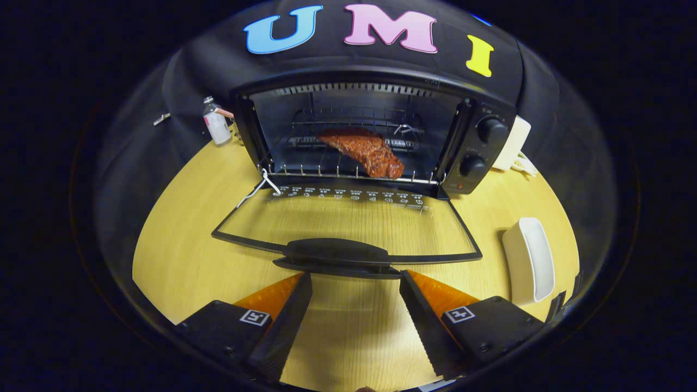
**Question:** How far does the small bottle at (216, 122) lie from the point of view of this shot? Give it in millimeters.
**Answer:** Estimated at 323 mm.

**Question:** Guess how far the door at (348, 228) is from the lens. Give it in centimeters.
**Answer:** Somewhere near 22.5 cm.

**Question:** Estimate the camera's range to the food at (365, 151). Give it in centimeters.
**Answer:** It's about 19.6 cm away.

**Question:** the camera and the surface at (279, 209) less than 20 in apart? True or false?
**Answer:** true

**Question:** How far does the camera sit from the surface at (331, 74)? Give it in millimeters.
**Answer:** It's roughly 116 mm from the lens.

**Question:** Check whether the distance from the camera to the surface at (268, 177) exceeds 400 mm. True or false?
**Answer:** false

